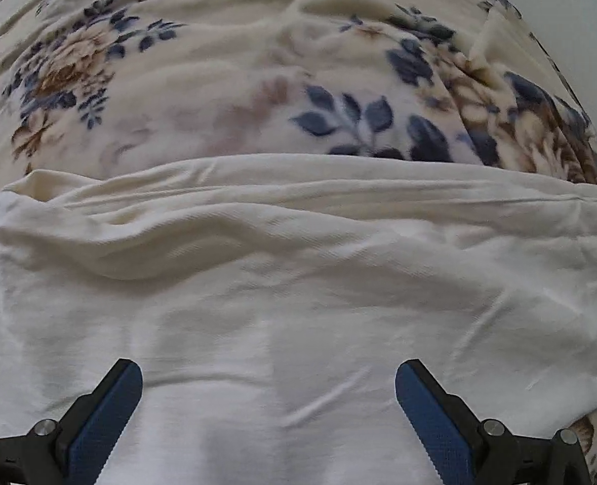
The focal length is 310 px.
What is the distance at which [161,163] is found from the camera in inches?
7.12

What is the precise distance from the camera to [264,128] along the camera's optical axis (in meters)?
0.190

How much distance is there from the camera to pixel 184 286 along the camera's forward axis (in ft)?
0.516

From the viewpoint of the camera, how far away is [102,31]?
223 mm

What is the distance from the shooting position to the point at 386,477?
12.6 cm

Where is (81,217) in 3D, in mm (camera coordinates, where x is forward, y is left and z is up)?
(153, 125, 17)

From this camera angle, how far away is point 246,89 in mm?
198

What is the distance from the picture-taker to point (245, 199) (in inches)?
6.49

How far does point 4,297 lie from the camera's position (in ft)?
0.492

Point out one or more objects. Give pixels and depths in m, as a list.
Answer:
- floral blanket [214, 69]: 0.203 m
- white pants [265, 332]: 0.152 m

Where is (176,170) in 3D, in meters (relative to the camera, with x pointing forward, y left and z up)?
(0.176, 0.072, 0.044)

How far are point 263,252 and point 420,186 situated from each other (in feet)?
0.315

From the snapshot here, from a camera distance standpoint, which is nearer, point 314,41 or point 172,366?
point 172,366

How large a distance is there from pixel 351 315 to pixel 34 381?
0.687 feet

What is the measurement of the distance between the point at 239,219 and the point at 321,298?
0.188 ft

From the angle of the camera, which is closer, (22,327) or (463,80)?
(22,327)

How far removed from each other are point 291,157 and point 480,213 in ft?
0.393
